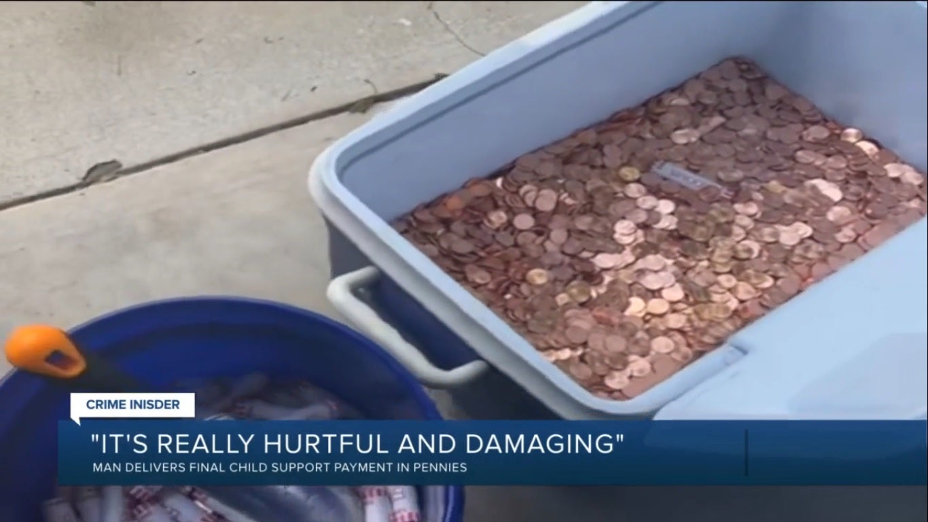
[INFO] depth reading for the spot at [352, 390]: 1.38 meters
[INFO] range to the paper label among pennies at [687, 179]: 1.78 meters
[INFO] farther target (the orange plastic handle grip at [45, 352], the spot at [670, 350]): the spot at [670, 350]
